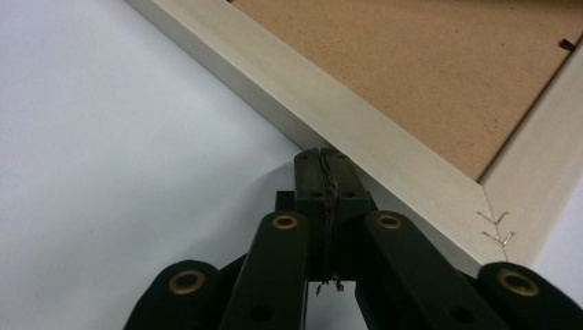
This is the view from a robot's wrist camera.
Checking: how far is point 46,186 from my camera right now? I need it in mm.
I'd estimate 116 millimeters.
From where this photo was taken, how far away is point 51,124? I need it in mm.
It's 127 millimeters away.
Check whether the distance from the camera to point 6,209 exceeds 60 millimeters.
Yes
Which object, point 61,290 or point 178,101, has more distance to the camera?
Point 178,101, by depth.
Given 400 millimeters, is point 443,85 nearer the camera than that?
Yes
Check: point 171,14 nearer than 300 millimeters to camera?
Yes
